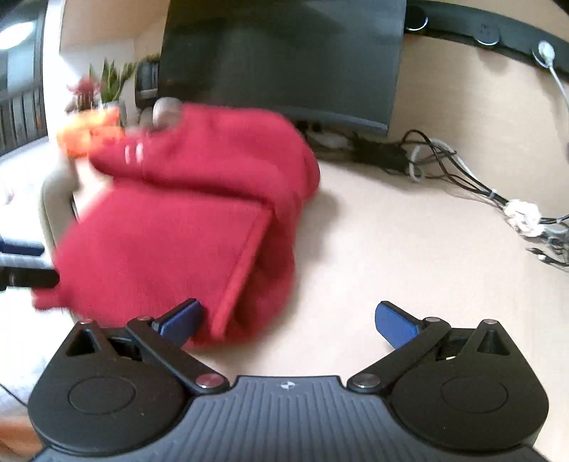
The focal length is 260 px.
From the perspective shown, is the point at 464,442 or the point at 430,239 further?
the point at 430,239

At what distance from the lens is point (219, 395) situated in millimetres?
53

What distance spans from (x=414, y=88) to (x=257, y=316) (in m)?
0.53

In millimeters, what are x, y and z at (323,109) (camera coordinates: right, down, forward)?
(53, -229, 400)

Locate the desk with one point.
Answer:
(409, 249)

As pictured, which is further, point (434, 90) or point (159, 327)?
point (434, 90)

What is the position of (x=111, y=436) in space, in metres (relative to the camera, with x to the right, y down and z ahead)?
(-0.035, 0.036, 0.033)

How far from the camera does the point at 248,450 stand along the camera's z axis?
1.47 inches

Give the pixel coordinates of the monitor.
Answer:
(285,53)

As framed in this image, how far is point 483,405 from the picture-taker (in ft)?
0.13

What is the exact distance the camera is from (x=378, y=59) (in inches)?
12.59

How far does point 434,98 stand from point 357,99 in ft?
0.66

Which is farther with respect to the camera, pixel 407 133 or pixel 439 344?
pixel 407 133

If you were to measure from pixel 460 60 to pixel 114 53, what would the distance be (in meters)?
1.88

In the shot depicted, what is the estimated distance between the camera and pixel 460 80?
0.36m

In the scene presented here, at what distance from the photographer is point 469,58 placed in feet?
1.07

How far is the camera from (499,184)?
39.7 cm

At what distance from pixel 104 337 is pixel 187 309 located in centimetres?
4.8

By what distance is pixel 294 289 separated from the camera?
0.23 metres
